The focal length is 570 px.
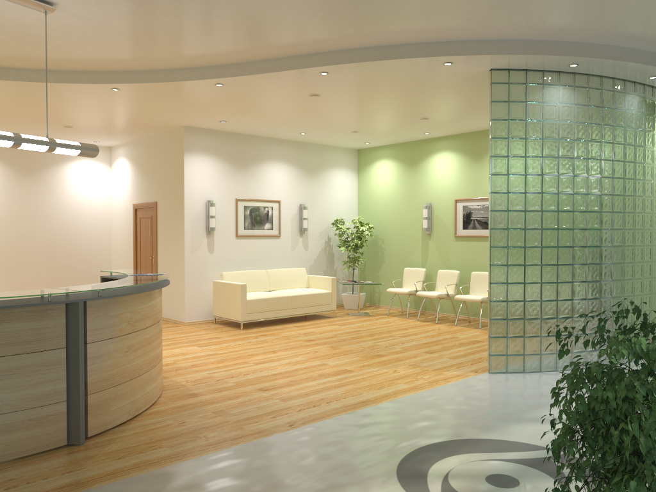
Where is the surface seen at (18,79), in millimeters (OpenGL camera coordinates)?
(-3662, 1965, -6716)

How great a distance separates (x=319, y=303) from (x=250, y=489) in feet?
22.1

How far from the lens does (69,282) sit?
1139cm

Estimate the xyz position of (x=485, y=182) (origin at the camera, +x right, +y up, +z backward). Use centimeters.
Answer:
(275, 110, -990)

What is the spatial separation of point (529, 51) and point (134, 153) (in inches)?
309

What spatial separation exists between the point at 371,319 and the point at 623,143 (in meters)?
5.08

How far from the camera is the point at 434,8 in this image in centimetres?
490

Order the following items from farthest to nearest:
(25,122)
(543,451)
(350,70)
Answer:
(25,122) → (350,70) → (543,451)

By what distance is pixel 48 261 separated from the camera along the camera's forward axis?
36.5ft

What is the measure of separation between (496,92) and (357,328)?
446 centimetres

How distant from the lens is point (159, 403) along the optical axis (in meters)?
5.20

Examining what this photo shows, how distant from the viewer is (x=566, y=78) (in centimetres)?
634

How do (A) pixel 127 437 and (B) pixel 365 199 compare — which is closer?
(A) pixel 127 437

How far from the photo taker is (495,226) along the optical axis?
6.26 metres

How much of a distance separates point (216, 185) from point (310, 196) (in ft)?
7.07

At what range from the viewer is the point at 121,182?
1151cm

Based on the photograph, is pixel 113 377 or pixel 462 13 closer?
pixel 113 377

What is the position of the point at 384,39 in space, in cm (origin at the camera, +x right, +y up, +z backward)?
(57, 207, -570)

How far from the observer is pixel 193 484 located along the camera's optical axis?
11.6ft

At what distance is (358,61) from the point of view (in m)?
5.98

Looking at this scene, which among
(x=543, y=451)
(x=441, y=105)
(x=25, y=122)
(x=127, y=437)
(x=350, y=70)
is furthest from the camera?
(x=25, y=122)

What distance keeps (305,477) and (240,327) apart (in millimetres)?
5853

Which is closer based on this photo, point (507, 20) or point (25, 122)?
point (507, 20)
